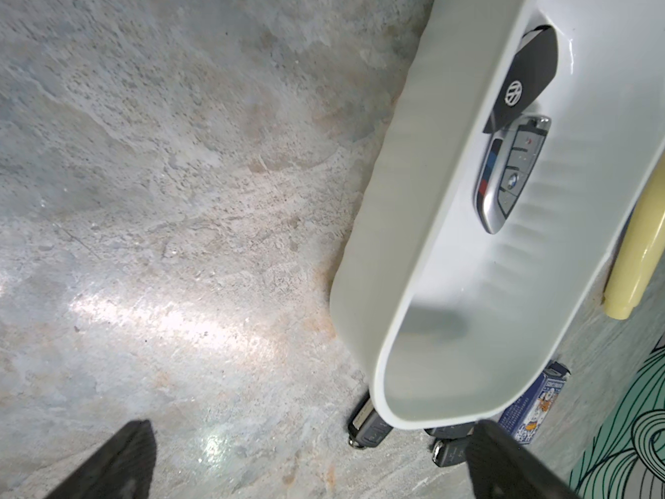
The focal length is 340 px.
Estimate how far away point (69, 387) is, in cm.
15.3
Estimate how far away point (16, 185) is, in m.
0.12
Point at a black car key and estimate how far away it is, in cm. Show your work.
Pixel: (369, 430)
Edges: (353, 414), (384, 438)
Size in pixels = √((384 − 353)² + (438 − 414)²) = 39 px
Actual size ≈ 3.0 cm
Distance from the camera = focal length × actual size / size in pixels = 340 × 3.0 / 39 = 26.2 cm
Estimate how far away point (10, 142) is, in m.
0.12
